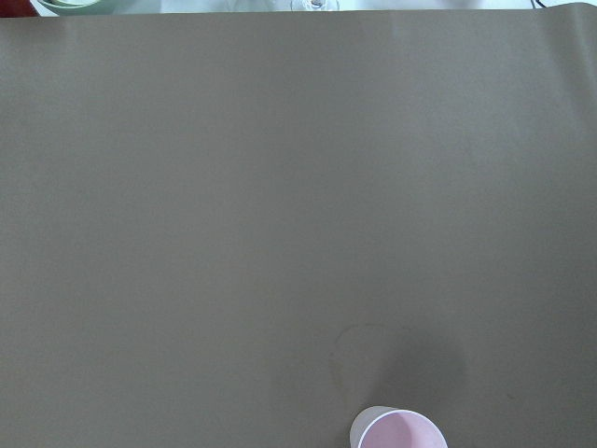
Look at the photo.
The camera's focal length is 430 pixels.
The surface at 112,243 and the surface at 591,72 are 23 inches apart.
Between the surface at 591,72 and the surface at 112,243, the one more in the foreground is the surface at 112,243.
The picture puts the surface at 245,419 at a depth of 16 inches.
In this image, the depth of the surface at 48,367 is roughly 16 inches.
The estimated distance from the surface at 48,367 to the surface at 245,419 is 8 inches.
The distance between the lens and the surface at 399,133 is 19 inches.
